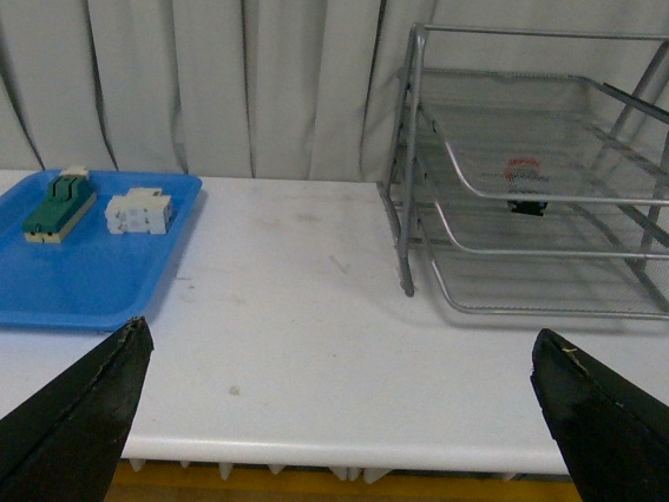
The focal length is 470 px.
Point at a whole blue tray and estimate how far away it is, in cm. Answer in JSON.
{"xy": [45, 254], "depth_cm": 57.0}
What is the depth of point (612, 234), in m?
0.57
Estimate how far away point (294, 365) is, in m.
0.43
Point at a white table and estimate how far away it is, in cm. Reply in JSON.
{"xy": [292, 324], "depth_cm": 47.8}
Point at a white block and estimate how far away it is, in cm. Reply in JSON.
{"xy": [139, 210], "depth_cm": 58.9}
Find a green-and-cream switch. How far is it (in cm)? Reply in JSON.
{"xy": [59, 206], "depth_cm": 60.5}
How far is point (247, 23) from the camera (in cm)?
62.2
